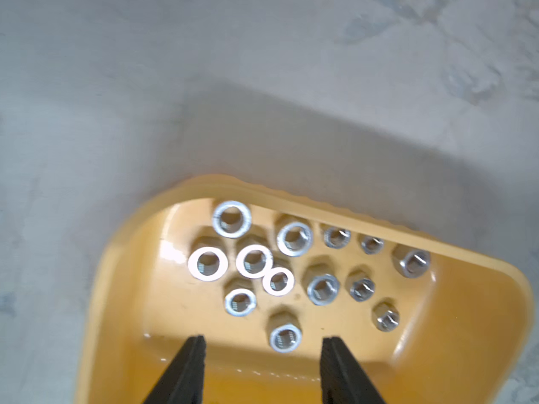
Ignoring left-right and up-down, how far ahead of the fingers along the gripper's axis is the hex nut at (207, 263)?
8.7 cm

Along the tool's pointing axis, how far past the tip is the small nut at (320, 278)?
8.7 cm

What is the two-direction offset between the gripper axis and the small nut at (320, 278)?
right: 3.7 cm, then down: 5.2 cm

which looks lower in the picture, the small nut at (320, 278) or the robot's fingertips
the robot's fingertips

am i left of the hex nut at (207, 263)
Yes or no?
no

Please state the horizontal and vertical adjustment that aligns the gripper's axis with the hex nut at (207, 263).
left: 4.0 cm, then down: 3.9 cm

